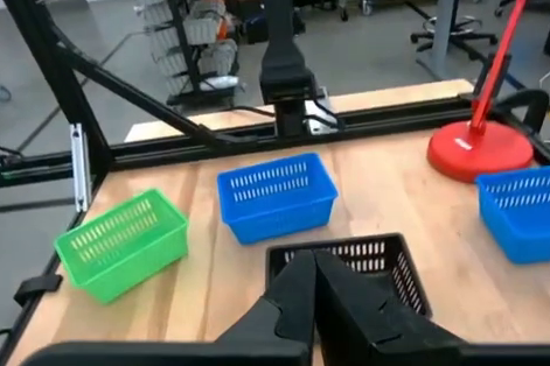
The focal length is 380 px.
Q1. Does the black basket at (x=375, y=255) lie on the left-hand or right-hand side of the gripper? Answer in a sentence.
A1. To line up with the black basket at (x=375, y=255), the gripper must shift right.

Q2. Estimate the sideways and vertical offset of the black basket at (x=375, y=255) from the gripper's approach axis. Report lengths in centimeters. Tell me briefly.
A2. Go 10.4 centimetres right and 15.8 centimetres down.

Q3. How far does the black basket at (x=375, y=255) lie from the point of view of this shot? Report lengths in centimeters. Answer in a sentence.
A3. By my estimate, the black basket at (x=375, y=255) is 43.7 centimetres from the camera.

